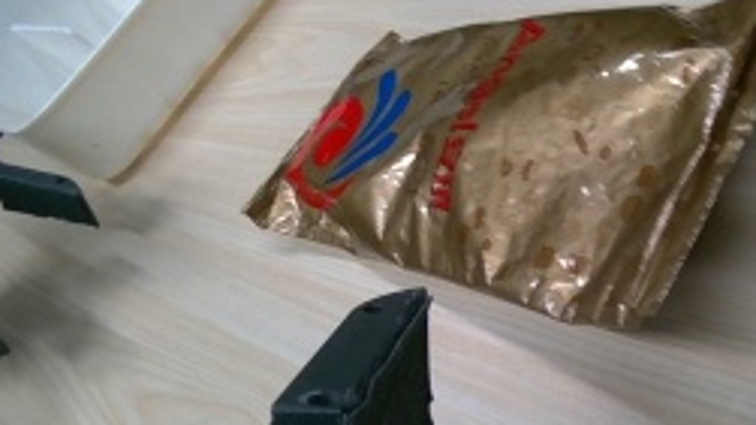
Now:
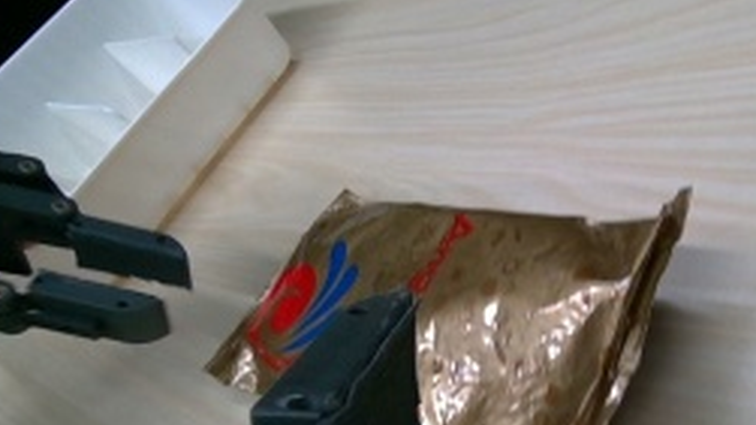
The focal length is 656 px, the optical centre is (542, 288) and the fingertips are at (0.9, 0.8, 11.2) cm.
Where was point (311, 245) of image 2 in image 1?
[355, 84]
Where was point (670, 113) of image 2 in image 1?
out of view
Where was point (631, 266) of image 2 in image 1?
[738, 32]
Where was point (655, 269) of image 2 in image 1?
out of view
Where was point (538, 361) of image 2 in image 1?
[628, 145]
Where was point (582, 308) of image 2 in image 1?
[682, 80]
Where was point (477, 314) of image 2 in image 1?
[554, 106]
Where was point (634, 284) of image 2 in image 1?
[743, 51]
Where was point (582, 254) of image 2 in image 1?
[678, 30]
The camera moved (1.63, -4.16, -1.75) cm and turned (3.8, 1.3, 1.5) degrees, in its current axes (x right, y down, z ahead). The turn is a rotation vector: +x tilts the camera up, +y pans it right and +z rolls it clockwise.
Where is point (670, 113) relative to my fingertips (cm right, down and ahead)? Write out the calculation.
In image 1: out of view, so can't triangulate
Depth ≈ 24.0 cm
Right of the camera = (x − centre x) × depth / focal length = (670 − 542) × 24.0 / 656 = 4.7 cm
Down from the camera = (y − centre y) × depth / focal length = (113 − 288) × 24.0 / 656 = -6.4 cm
From the fingertips = (right, down, depth) − fingertips = (4.7, -6.4, 24.0) − (0.9, 0.8, 11.2) = (3.8, -7.2, 12.8) cm
Would closing now pinch that exact spot? no
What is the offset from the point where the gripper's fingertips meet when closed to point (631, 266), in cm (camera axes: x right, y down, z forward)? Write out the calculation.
In image 1: (738, 32)
Lens distortion: small
With the camera's turn undone = (738, 32) rotated by (-3.8, -1.3, -1.5) degrees = (712, 78)
Disparity in y = 78 − 266 = -188 px
Pixels from centre = 78 − 288 = -210 px
Depth = (focal length × move down − pixels from centre × move ahead) / disparity = (656 × (-4.16) − (-210) × (-1.75)) / (-188) = (-2728.96 − 367.5) / (-188) = -3096.46 / (-188) = 16.5 cm
Right of the camera = (x − centre x) × depth / focal length = (631 − 542) × 16.5 / 656 = 2.2 cm
Down from the camera = (y − centre y) × depth / focal length = (266 − 288) × 16.5 / 656 = -0.6 cm
From the fingertips = (right, down, depth) − fingertips = (2.2, -0.6, 16.5) − (0.9, 0.8, 11.2) = (1.3, -1.4, 5.3) cm
Would closing now pinch that exact spot? no
